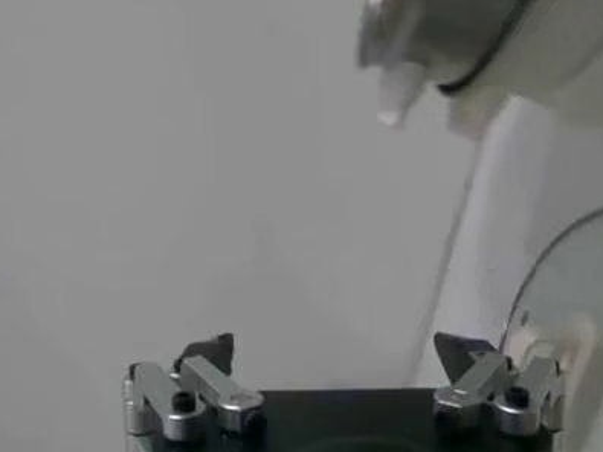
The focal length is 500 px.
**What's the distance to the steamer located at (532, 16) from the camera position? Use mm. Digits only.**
265

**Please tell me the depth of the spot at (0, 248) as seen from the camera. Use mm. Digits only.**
742

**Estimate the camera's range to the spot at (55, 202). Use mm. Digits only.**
726

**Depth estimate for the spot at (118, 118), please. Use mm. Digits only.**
701

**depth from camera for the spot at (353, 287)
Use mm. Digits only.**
738

